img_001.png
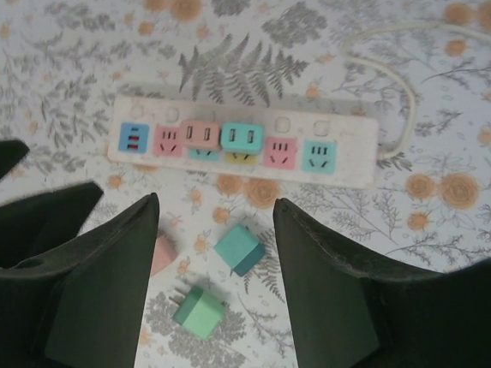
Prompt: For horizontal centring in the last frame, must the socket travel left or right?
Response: Left

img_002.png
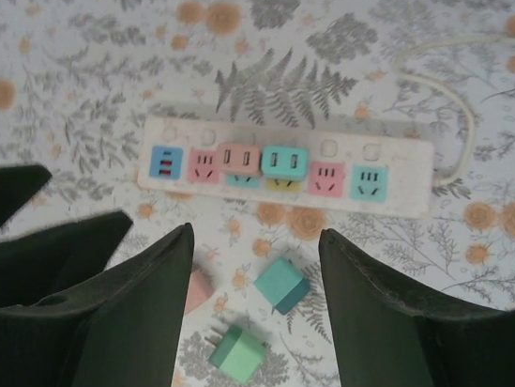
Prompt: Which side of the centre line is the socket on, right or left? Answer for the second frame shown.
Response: Right

